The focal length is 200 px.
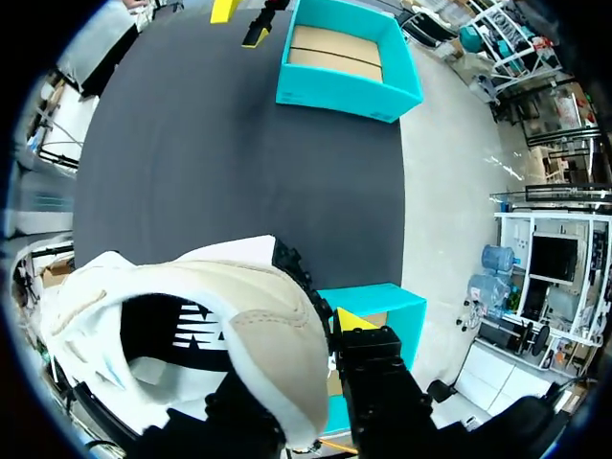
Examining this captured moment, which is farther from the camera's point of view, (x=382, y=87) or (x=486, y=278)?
(x=486, y=278)

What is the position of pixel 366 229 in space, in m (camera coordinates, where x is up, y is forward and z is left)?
(0.000, 0.443, -0.137)

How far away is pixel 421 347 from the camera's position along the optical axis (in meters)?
1.45

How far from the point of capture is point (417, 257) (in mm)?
1387

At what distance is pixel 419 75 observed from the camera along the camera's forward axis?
135.1cm

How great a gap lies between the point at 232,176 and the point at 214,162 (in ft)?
0.18

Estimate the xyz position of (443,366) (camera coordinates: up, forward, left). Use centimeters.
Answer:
(-164.1, 155.6, -161.7)

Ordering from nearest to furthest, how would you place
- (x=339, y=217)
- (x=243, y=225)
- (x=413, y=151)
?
1. (x=243, y=225)
2. (x=339, y=217)
3. (x=413, y=151)

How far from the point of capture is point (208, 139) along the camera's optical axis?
1.220 ft

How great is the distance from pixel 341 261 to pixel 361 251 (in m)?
0.05

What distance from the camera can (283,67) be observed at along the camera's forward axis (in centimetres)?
26.5

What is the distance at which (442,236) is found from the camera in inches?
56.55

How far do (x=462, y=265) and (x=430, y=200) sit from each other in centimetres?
78.8

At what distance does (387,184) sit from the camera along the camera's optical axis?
45.0 centimetres

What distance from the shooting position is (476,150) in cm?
153.0

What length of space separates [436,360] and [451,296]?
31.64 inches

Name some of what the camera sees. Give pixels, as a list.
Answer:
- shoe [238,315]
